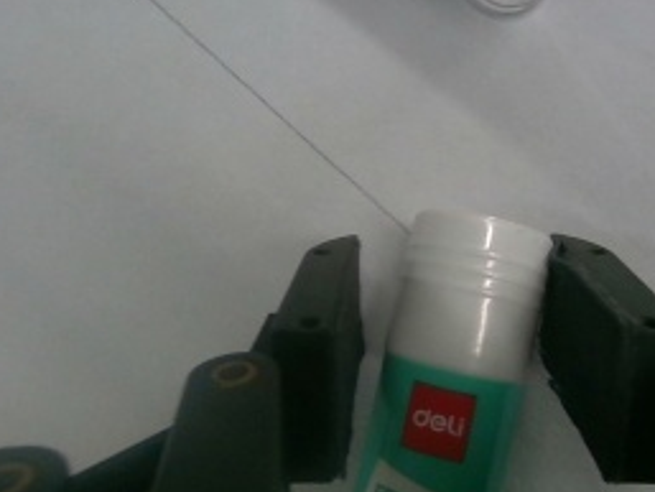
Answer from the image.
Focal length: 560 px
What depth would a depth sensor at the camera report for the surface at 210,187? In mm, please. A rough figure will do.
Answer:
It's roughly 125 millimeters from the lens.
When you look at this photo, can you tell me which of the two, the glue stick at 457,376 or the white tabletop at 57,136, is positioned farther away from the camera that took it?
Answer:
the white tabletop
Camera-to-surface at 256,166 range? In mm, please. A rough figure will do.
Answer:
Approximately 124 millimeters.
what depth is the surface at 304,80 at
In mm, please. A rough figure will do.
Answer:
Roughly 124 millimeters from the viewpoint.
what depth is the surface at 291,207 at
In mm, please. A rough figure will do.
Answer:
It's roughly 121 millimeters from the lens.
What's the distance to the surface at 437,159 from the camera position? In mm, please. A rough figure will do.
Answer:
I'd estimate 116 millimeters.
Is the camera more than 300 millimeters away from the surface at 482,21? Yes or no?
Answer:
no
How far would I have to move to get from the glue stick at 457,376 to the white tabletop at 57,136 in a straight line? In mm, please. A rough figure will do.
Answer:
My estimate is 103 millimeters.
